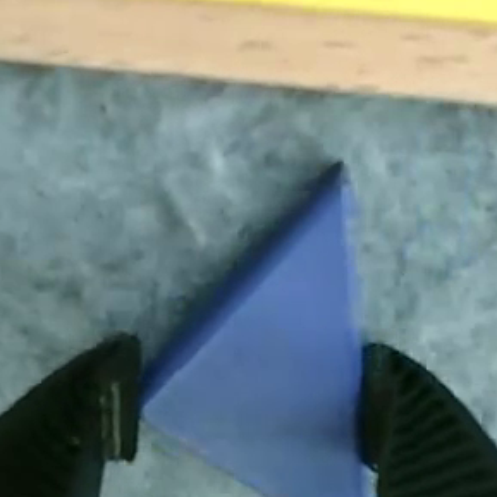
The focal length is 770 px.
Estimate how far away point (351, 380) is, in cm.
11.1
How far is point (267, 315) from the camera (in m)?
0.106
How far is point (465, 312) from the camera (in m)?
0.113
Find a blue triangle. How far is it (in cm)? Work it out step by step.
Position in the image: (253, 386)
Opposite edges: (151, 369), (360, 357)
Apparent size = √((360 − 151)² + (369 − 357)²) = 209 px
Actual size ≈ 3.2 cm
Depth = focal length × actual size ÷ apparent size = 770 × 3.2 ÷ 209 = 11.8 cm
